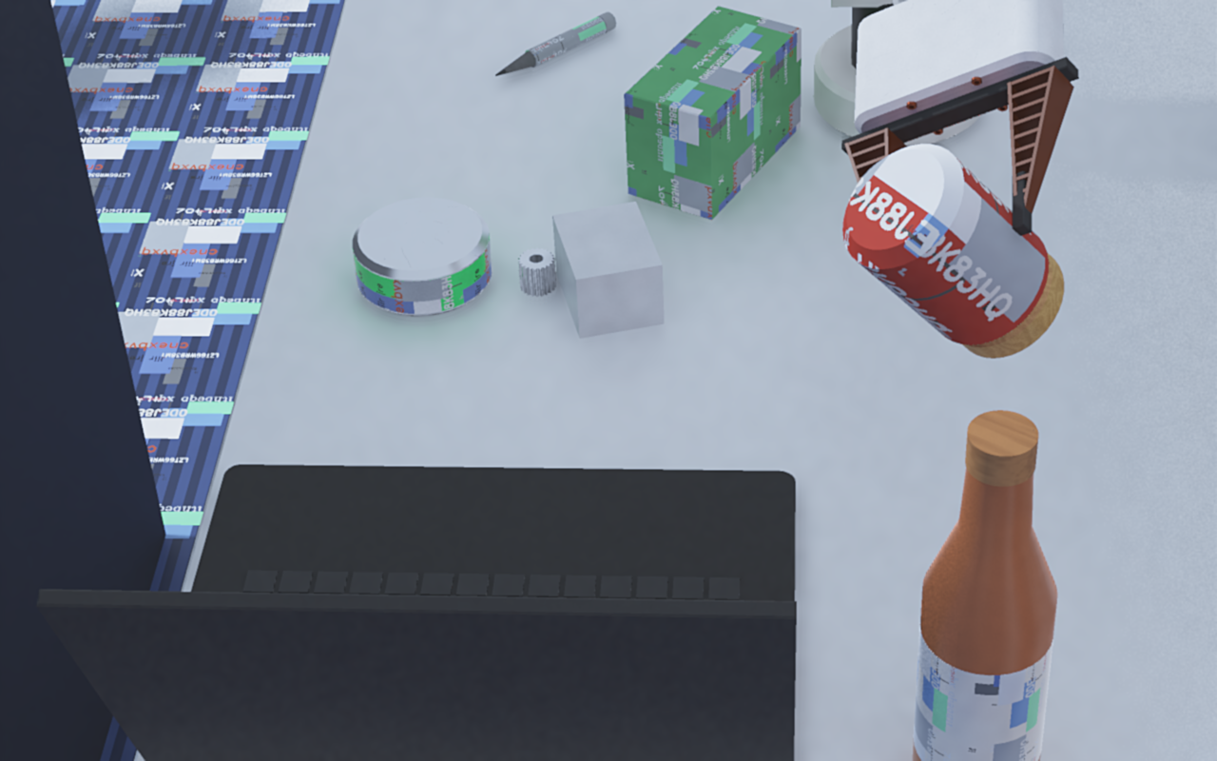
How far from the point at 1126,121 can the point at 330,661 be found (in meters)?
0.780

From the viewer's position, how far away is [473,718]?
111.4 cm

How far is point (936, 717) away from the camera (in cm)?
109.6

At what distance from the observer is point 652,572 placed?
1.271 metres

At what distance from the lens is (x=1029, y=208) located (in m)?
1.031

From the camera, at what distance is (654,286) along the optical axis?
1.436 m

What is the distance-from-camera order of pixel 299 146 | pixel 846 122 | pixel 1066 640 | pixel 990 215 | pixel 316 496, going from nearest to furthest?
1. pixel 990 215
2. pixel 1066 640
3. pixel 316 496
4. pixel 846 122
5. pixel 299 146

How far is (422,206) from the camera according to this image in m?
1.500

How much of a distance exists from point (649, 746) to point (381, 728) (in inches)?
5.01

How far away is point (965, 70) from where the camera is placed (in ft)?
3.517

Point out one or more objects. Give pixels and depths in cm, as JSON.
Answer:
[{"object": "block", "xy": [608, 269], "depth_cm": 142.6}, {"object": "marker", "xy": [562, 43], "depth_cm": 169.1}]

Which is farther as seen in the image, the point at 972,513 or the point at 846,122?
the point at 846,122

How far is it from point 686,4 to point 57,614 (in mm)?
865

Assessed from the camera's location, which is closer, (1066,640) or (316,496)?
(1066,640)

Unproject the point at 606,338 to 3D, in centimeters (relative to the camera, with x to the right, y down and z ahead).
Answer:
(-0.1, -2.6, 144.7)

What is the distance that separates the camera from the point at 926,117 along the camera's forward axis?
1.088 meters

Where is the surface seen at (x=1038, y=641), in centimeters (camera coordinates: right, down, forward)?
(19.0, 11.5, 106.0)

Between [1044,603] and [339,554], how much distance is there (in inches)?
16.23
